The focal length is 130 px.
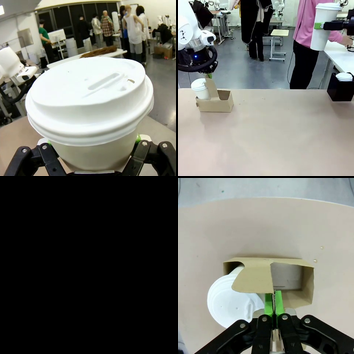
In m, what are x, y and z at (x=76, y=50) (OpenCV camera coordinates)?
(-0.417, -1.368, 4.725)

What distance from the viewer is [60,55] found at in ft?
15.948

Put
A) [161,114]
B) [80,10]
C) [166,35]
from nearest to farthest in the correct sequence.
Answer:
[161,114] < [166,35] < [80,10]

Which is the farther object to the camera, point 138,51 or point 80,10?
point 80,10

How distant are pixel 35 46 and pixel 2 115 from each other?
13.798 ft

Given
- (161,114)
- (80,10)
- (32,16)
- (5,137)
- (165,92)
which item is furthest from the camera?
(80,10)

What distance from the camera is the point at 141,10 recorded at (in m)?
2.824

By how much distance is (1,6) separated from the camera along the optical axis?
268.6cm

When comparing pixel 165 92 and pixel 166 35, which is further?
pixel 166 35

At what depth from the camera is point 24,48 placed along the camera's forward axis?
520.3 centimetres

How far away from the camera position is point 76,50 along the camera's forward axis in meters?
4.700

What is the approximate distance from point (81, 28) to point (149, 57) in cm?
248.3

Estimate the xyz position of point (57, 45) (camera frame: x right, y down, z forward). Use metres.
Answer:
(-1.137, -1.598, 4.732)

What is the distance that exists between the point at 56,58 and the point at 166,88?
3.798m

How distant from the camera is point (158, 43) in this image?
4000mm

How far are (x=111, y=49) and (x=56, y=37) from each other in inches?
120.94

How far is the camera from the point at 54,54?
15.203ft

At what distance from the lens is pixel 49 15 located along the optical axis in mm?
5249

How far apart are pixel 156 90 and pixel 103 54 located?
1.307 metres

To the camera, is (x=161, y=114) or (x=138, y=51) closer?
(x=161, y=114)

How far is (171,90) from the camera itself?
2260mm

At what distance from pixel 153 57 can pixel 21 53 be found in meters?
5.173

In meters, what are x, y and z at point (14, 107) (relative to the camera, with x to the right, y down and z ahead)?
(-1.372, 0.362, 2.231)
